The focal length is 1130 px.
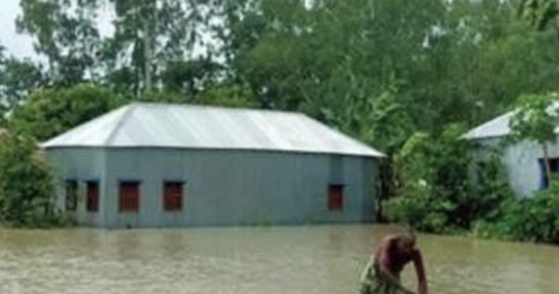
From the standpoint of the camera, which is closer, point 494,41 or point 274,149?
point 274,149

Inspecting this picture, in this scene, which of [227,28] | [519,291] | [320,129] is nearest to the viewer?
[519,291]

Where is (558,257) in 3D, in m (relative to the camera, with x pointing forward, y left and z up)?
(22.68, -5.68, -2.25)

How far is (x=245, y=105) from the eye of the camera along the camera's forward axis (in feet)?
136

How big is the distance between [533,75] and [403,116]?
831 cm

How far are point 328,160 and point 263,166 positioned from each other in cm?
223

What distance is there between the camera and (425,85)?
42.9 metres

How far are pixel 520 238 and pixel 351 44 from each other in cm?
1791

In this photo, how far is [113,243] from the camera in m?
24.1

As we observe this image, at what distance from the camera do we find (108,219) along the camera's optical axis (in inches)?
1135

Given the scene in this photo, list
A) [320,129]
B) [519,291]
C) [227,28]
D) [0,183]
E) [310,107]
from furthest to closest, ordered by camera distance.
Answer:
[227,28]
[310,107]
[320,129]
[0,183]
[519,291]

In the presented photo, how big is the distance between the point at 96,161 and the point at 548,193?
448 inches

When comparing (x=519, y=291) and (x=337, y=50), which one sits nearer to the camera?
(x=519, y=291)

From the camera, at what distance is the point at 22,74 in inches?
2075

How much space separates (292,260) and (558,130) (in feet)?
38.3

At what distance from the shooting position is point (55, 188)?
29408 millimetres

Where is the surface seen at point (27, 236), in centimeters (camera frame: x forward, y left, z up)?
(2553, 567, -203)

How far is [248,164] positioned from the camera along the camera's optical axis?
1240 inches

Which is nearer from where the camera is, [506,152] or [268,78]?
[506,152]

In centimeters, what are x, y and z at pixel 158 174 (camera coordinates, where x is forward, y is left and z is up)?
(2980, 317, -73)

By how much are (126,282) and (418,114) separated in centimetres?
2634

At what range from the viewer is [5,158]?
94.3ft

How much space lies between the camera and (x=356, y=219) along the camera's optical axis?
33767mm
